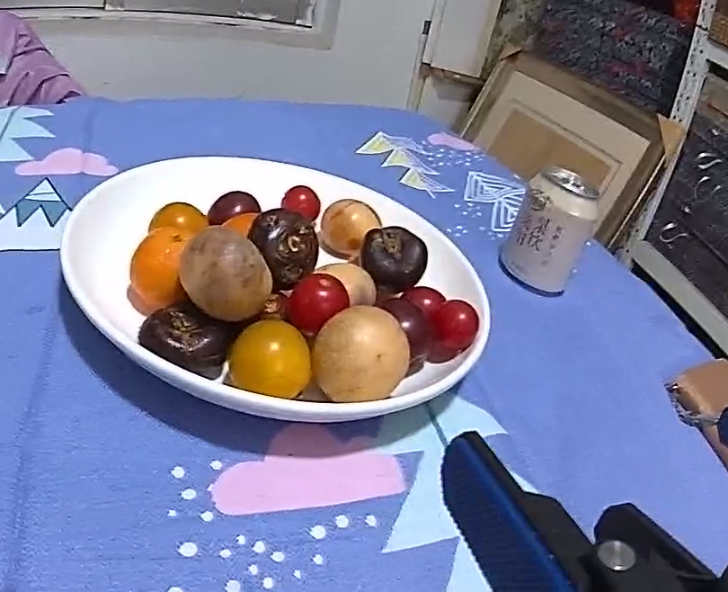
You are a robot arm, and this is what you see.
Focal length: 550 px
The actual distance between pixel (166,545) and pixel (285,40) is close to 1.4 m.
The distance of pixel (612,390) from pixel (116,192) is about 0.4 m.
Pixel (166,545) is at a depth of 0.2 m.
By my estimate, pixel (228,2) is 1.3 m from the camera.
From the viewpoint of this photo, pixel (116,192) is 0.3 m away.
From the lens, pixel (612,390) is about 0.4 m away.
